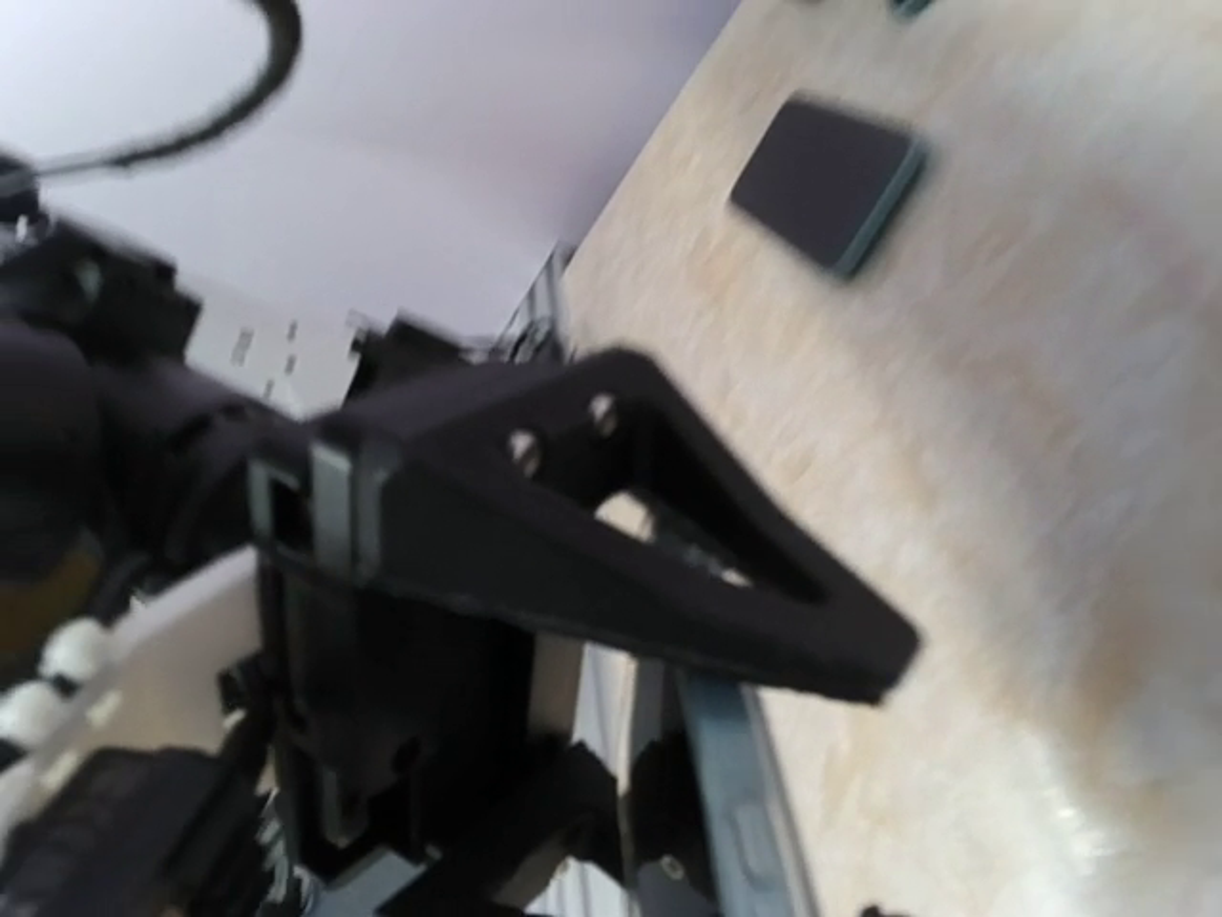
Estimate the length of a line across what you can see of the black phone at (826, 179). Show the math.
True span ≈ 6.6 cm
Opposite edges: (788, 243), (864, 119)
Span in pixels = √((864 − 788)² + (243 − 119)²) = 145 px
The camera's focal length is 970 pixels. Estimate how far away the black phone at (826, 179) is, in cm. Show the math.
Distance from the camera = focal length × true span ÷ span in pixels = 970 × 6.6 ÷ 145 = 44.2 cm
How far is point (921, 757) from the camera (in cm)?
28.0
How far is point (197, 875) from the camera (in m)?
0.122
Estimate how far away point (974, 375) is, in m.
0.318
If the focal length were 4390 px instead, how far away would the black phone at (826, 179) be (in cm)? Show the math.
Distance from the camera = focal length × true span ÷ span in pixels = 4390 × 6.6 ÷ 145 = 199.8 cm
